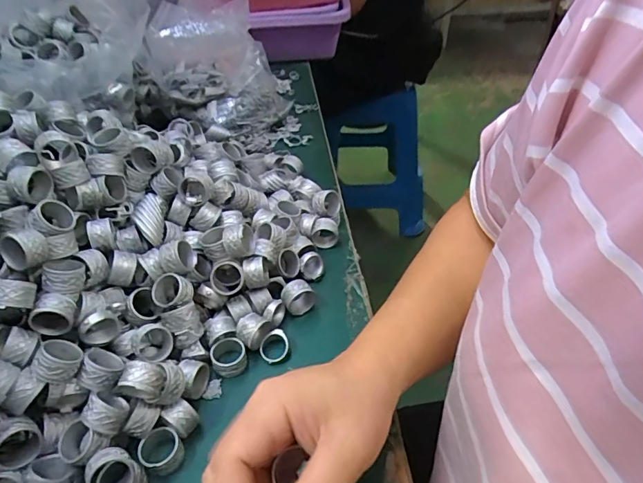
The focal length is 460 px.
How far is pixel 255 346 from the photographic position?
379 millimetres

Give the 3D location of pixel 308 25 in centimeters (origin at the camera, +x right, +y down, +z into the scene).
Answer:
(-2.1, -33.7, 71.3)

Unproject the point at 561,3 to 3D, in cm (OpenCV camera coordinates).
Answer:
(67.8, -67.2, 128.5)

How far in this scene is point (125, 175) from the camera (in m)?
0.40

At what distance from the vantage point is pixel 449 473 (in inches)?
11.17

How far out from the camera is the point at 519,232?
9.24 inches

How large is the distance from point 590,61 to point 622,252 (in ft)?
0.30

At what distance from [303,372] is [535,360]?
117mm

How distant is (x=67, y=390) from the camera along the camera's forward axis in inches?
12.22

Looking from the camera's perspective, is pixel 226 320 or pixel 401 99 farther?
pixel 401 99

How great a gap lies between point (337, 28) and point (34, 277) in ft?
1.92

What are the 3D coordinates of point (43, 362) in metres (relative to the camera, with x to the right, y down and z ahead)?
(-0.182, 0.079, 0.297)

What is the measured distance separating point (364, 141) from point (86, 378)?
50.63 inches

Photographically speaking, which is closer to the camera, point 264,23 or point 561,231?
point 561,231

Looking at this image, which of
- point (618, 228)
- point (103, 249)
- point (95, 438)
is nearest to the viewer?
point (618, 228)

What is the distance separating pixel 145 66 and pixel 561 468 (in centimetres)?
59.7

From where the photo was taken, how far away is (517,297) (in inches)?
8.70

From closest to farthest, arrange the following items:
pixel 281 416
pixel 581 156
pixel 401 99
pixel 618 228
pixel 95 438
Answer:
pixel 618 228 < pixel 581 156 < pixel 281 416 < pixel 95 438 < pixel 401 99

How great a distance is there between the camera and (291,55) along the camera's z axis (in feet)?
2.43

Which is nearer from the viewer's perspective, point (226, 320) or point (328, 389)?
point (328, 389)

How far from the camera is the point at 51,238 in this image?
0.33 m

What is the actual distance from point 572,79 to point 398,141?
3.714 ft

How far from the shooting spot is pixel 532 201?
22.5 cm
